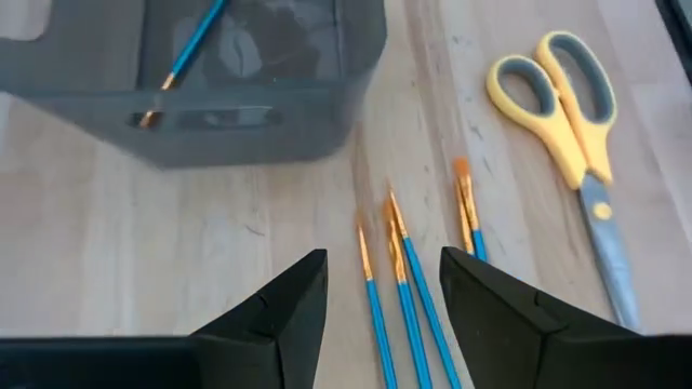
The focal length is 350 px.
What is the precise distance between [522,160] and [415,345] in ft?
0.41

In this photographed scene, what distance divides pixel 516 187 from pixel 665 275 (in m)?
0.09

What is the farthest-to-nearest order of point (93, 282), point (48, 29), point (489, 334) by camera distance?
point (93, 282)
point (48, 29)
point (489, 334)

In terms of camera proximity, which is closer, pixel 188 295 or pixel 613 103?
pixel 188 295

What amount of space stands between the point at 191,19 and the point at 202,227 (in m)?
0.13

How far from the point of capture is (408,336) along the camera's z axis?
0.17 metres

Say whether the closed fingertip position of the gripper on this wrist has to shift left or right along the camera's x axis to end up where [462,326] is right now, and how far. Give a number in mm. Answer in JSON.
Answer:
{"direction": "right", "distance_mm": 19}

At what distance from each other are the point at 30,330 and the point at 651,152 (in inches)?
13.94

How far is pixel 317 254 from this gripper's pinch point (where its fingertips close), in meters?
0.02

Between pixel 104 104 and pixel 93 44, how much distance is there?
0.260ft

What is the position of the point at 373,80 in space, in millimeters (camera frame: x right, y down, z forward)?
(15, -72, 216)

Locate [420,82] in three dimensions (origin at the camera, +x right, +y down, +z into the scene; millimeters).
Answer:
(44, -72, 218)

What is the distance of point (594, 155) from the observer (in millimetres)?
202

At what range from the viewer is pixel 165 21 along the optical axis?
0.711 feet

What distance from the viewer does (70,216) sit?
0.18 metres

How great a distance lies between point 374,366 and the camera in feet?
0.56

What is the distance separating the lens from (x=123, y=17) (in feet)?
0.65

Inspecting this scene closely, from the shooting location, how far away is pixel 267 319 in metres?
0.06

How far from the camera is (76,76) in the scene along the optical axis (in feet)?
0.50

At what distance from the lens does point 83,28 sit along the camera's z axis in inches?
6.37

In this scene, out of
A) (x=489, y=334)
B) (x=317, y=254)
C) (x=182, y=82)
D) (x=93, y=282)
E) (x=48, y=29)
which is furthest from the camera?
(x=182, y=82)

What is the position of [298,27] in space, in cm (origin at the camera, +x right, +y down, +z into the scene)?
(-3.2, -10.9, 22.2)

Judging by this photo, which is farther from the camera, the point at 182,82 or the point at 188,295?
the point at 182,82

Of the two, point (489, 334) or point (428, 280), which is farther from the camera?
point (428, 280)

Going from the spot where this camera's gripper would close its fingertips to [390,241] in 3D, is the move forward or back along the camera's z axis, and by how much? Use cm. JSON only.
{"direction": "forward", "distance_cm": 7.8}

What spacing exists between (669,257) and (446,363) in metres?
0.14

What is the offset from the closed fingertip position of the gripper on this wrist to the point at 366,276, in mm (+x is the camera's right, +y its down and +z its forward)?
(-1, 21, 70)
